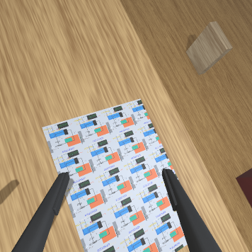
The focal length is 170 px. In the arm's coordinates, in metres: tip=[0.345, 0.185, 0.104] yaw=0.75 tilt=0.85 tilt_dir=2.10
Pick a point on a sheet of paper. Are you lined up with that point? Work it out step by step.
Sheet of paper: pixel (117, 192)
Spot straight below the gripper: (96, 179)
Offset right in the image ≈ 0.039 m
Offset up in the image ≈ -0.024 m
Image right, in the arm's axes = (cos(yaw), sin(yaw)) = (cos(0.75), sin(0.75)) = (0.732, 0.682)
Image up, in the arm's axes = (-sin(yaw), cos(yaw)) = (-0.682, 0.732)
Move = offset right × image right + offset up × image up = 0.039 × (0.732, 0.682) + (-0.024) × (-0.682, 0.732) = (0.045, 0.009) m
Goal = tip + move = (0.345, 0.185) + (0.045, 0.009) = (0.390, 0.194) m
Length of the move = √(0.045² + 0.009²) = 0.046 m
Lined up (within 0.02 m)? 0.046 ≥ 0.02, so no
